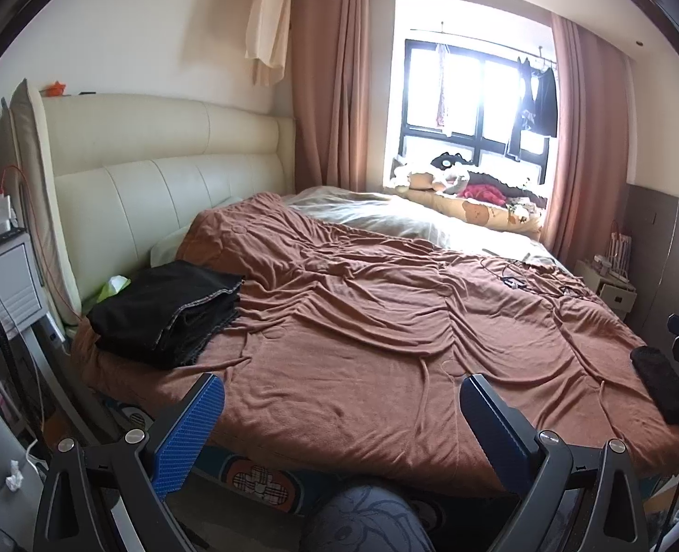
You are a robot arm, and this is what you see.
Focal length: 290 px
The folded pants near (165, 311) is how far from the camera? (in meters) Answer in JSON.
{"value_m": 0.429}
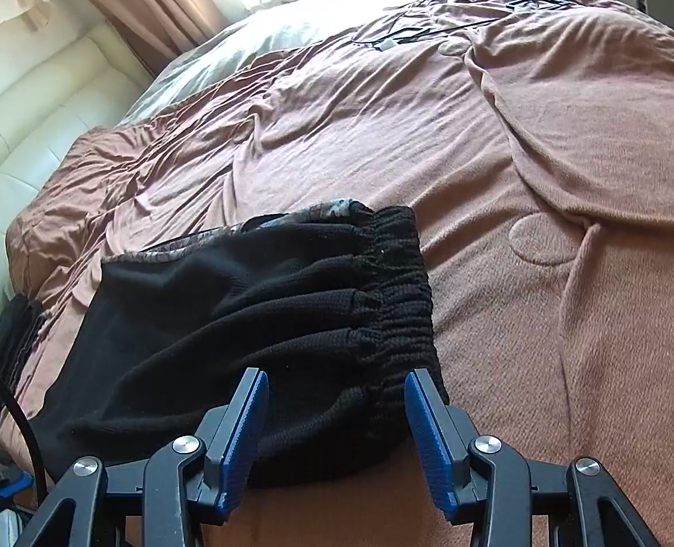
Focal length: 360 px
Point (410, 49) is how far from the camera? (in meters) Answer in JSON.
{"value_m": 0.447}
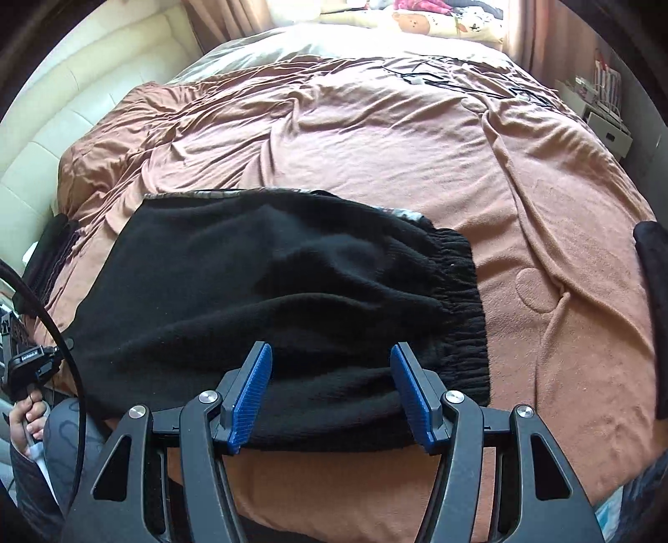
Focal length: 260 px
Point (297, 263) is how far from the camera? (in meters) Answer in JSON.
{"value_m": 0.208}
